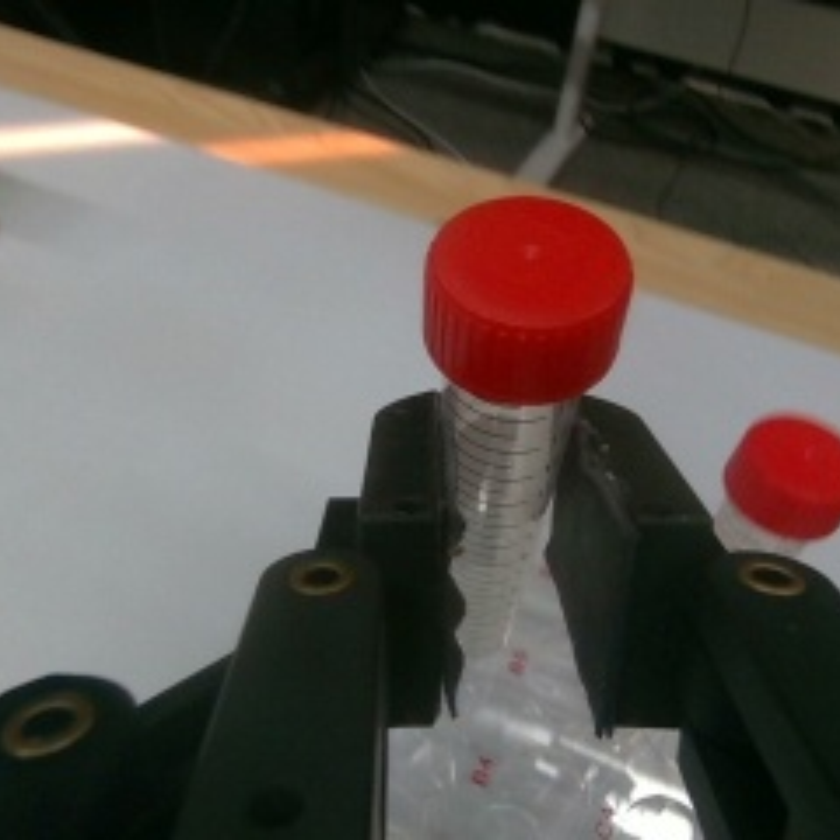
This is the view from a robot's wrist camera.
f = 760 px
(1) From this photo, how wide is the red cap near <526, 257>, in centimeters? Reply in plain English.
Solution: 1.7 cm
